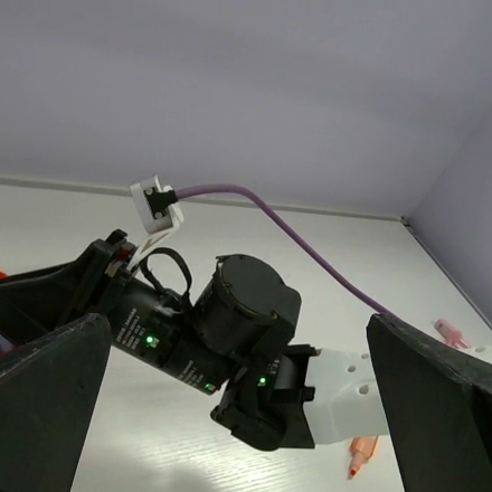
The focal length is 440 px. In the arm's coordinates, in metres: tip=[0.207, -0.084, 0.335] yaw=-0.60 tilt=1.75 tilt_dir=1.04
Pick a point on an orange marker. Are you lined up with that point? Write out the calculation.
Orange marker: at (361, 446)
Spot straight below the gripper: below the image
Offset right in the image ~ 0.259 m
Offset up in the image ~ 0.166 m
Image right, in the arm's axes = (cos(yaw), sin(yaw)) = (cos(-0.60), sin(-0.60)) = (0.825, -0.565)
Image up, in the arm's axes = (-sin(yaw), cos(yaw)) = (0.565, 0.825)
Move = offset right * image right + offset up * image up = 0.259 * (0.825, -0.565) + 0.166 * (0.565, 0.825) = (0.307, -0.009) m
New position = tip + move = (0.207, -0.084) + (0.307, -0.009) = (0.514, -0.093) m
Length of the move = sqrt(0.307**2 + (-0.009)**2) = 0.307 m
Lined up (within 0.02 m)? 0.307 >= 0.02, so no
